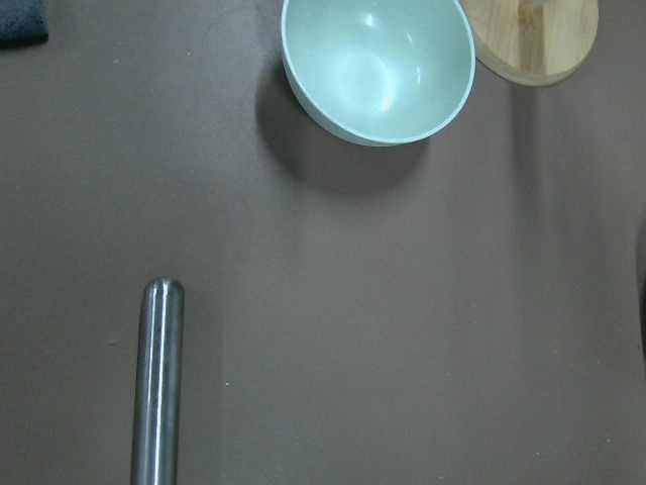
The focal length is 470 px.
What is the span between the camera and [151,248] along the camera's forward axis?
29.8 centimetres

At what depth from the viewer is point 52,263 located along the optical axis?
281 mm

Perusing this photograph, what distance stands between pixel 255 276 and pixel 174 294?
0.056m

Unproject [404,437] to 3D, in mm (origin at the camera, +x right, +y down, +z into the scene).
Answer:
(57, 139, 331)

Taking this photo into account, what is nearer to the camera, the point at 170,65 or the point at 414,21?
the point at 170,65

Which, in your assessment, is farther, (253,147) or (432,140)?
(432,140)

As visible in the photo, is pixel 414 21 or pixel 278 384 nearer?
pixel 278 384

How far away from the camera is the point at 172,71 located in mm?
314

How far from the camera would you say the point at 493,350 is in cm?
35.9

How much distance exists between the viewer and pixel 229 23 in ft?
1.078

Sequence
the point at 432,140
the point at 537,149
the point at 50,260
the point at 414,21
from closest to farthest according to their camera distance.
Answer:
the point at 50,260 < the point at 414,21 < the point at 432,140 < the point at 537,149

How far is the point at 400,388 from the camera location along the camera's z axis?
0.334 metres

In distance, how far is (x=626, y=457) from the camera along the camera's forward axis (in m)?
0.383

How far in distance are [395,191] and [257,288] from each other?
0.411ft

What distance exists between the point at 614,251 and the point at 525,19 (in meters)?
0.211

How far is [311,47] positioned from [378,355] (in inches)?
8.69

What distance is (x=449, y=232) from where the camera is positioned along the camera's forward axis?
359 mm

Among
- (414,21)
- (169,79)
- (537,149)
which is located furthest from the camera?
(537,149)

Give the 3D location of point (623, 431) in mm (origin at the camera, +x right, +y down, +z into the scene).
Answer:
(248, 158, 385)

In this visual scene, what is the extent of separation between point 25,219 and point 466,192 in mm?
305

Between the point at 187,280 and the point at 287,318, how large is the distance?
2.78 inches

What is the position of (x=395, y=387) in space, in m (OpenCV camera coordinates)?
(0.051, 0.105, 0.333)

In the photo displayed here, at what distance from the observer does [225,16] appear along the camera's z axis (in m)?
0.328
